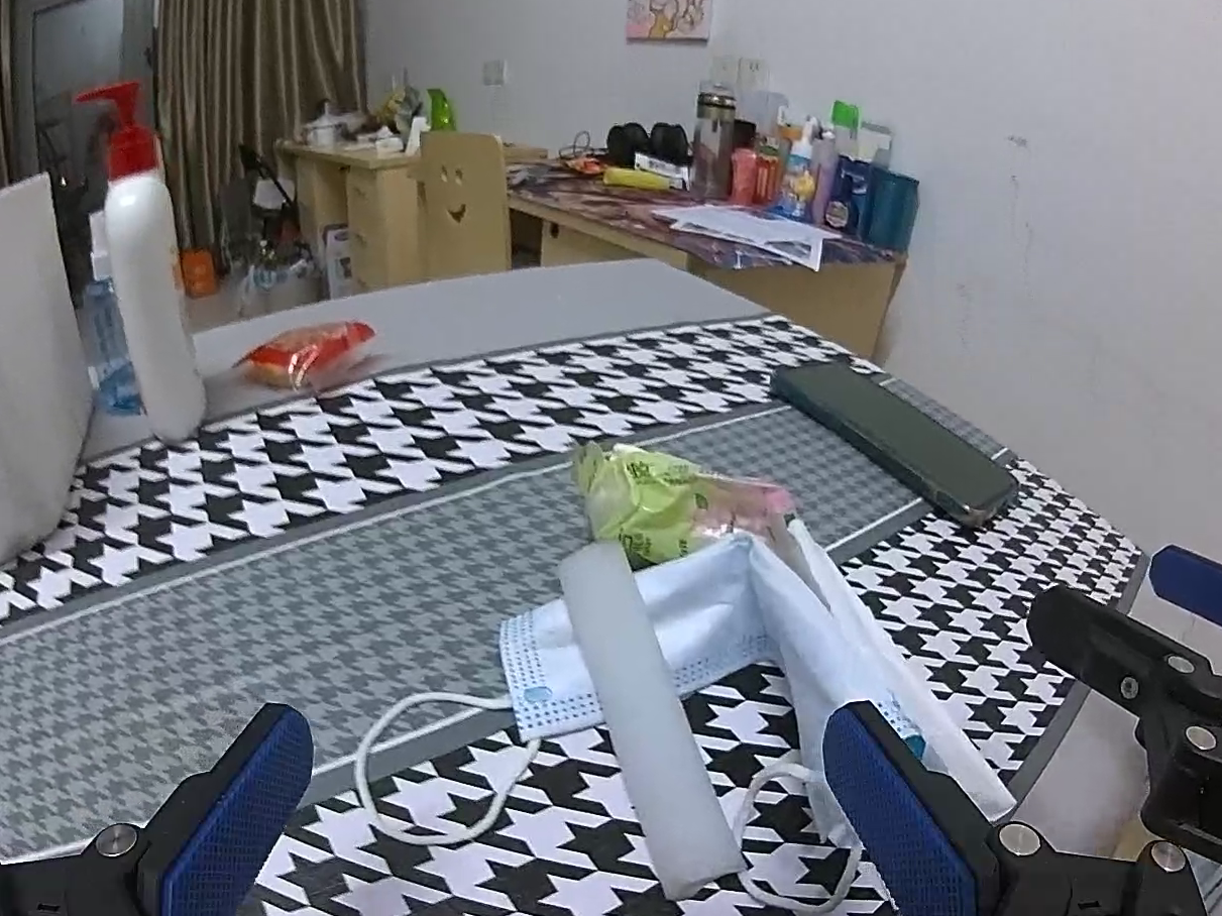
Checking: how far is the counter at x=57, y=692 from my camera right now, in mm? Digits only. 164
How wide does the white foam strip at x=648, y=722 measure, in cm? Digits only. 2.2
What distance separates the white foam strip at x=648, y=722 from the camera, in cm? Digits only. 16.9
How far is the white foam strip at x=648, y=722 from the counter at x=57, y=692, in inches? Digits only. 8.2
